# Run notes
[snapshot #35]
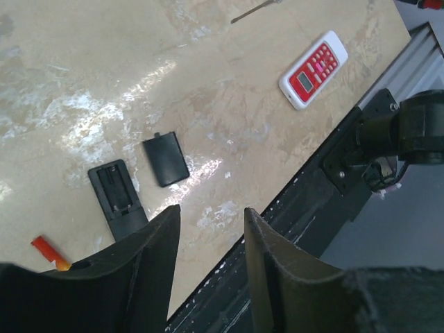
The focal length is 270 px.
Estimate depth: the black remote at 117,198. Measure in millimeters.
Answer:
281 mm
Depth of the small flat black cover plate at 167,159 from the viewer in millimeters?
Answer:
306 mm
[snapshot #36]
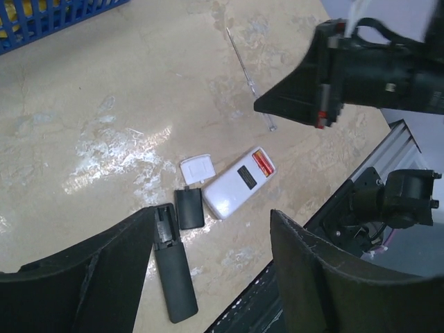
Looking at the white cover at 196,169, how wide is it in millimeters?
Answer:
48 mm
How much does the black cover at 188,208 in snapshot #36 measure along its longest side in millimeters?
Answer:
60 mm
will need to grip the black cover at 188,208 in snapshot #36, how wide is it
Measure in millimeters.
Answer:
39 mm
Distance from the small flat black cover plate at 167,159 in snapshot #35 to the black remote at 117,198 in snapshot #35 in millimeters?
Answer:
67 mm
